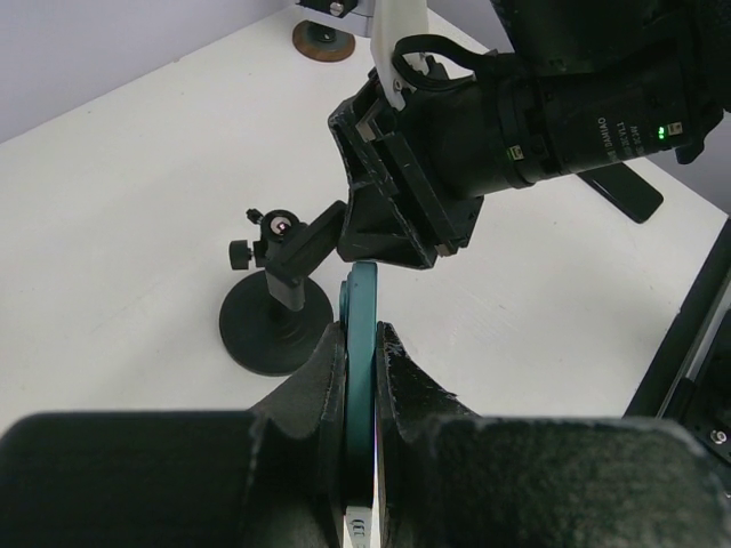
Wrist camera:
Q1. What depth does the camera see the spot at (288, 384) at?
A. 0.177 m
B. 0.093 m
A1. B

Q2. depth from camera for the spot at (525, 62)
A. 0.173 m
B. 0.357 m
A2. A

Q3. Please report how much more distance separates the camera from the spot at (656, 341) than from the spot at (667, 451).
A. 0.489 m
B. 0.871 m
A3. A

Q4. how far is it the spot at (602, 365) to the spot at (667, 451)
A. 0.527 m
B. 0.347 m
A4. A

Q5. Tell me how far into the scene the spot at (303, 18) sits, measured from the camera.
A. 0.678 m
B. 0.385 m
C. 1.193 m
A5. A

